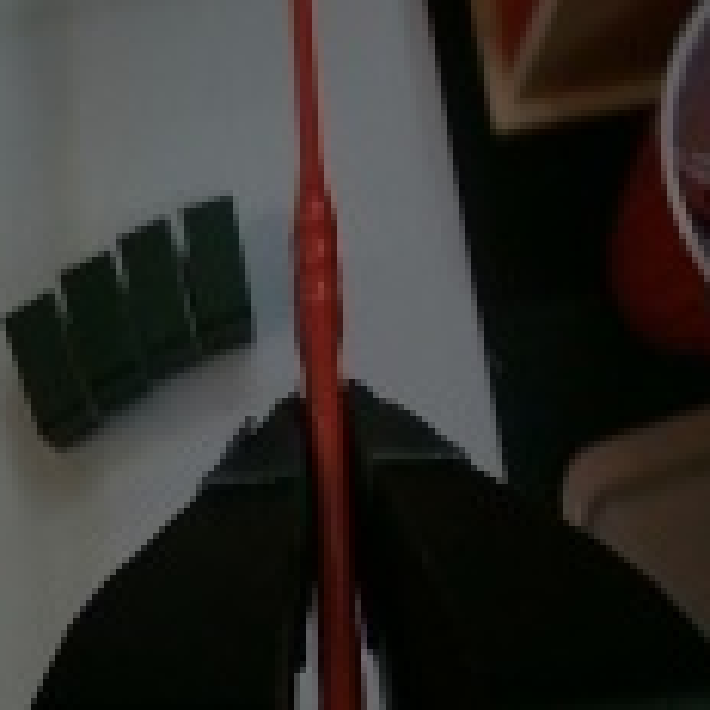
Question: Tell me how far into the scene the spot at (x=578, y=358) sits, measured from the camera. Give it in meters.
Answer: 0.404m

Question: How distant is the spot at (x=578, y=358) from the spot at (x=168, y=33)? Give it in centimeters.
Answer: 20.4cm

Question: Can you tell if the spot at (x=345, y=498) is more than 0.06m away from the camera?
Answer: yes

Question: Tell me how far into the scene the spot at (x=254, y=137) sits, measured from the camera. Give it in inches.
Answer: 16.1in

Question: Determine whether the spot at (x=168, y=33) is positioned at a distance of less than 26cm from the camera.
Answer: no

